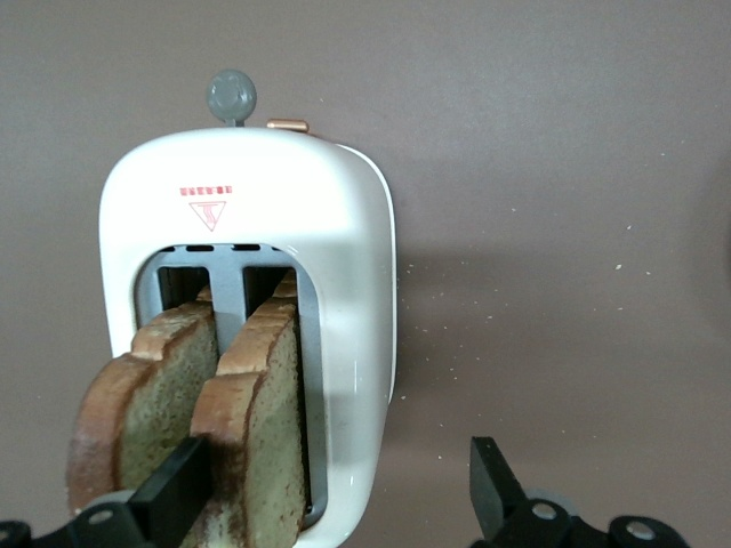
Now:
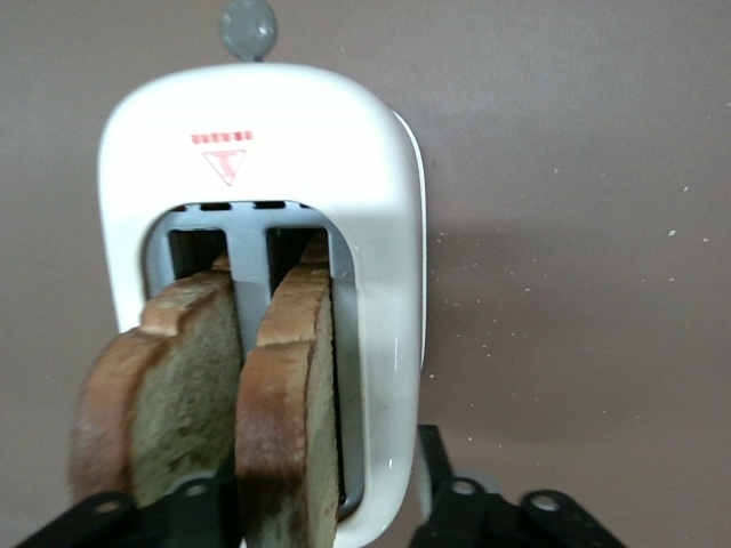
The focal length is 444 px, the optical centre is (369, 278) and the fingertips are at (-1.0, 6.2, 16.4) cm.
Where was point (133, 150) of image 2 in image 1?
[129, 200]
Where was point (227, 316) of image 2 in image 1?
[208, 343]
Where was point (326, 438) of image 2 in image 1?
[284, 453]
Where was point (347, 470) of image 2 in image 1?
[313, 482]
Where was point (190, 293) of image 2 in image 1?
[175, 323]
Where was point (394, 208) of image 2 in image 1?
[352, 250]
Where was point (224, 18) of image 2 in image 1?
[210, 89]
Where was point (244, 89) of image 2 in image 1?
[226, 151]
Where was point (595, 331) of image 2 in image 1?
[553, 356]
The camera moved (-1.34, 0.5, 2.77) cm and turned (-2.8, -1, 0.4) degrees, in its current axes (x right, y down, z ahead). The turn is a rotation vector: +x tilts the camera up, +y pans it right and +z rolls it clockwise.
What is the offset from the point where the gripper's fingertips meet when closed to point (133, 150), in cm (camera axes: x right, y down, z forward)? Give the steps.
In image 1: (129, 200)
Lens distortion: small
Corrected for the turn = (129, 200) rotated by (2.8, 1, -0.4) degrees = (136, 180)
Disparity in y = 180 - 150 = 30 px
Pixels from centre = 180 - 278 = -98 px
Depth = (focal length * move down - pixels from centre * move ahead) / disparity = (444 * 0.5 - (-98) * 2.77) / 30 = (222 - (-271.46)) / 30 = 493.46 / 30 = 16.4 cm
Right of the camera = (x - centre x) * depth / focal length = (133 - 369) * 16.4 / 444 = -8.7 cm
Down from the camera = (y - centre y) * depth / focal length = (150 - 278) * 16.4 / 444 = -4.7 cm
From the fingertips = (right, down, depth) - fingertips = (-8.7, -4.7, 16.4) - (-1.0, 6.2, 16.4) = (-7.7, -10.9, 0.0) cm
Would the fingertips close on that exact spot? no
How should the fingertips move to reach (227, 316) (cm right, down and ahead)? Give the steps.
In image 1: (208, 343)
Lens distortion: small
Corrected for the turn = (208, 343) rotated by (2.8, 1, -0.4) degrees = (218, 322)
Disparity in x = 218 - 227 = -9 px, too small to triangulate
Depth by eye: about 17.9 cm
Right of the camera = (x - centre x) * depth / focal length = (227 - 369) * 17.9 / 444 = -5.7 cm
Down from the camera = (y - centre y) * depth / focal length = (316 - 278) * 17.9 / 444 = 1.5 cm
From the fingertips = (right, down, depth) - fingertips = (-5.7, 1.5, 17.9) - (-1.0, 6.2, 16.4) = (-4.7, -4.7, 1.5) cm
Would the fingertips close on that exact spot? no
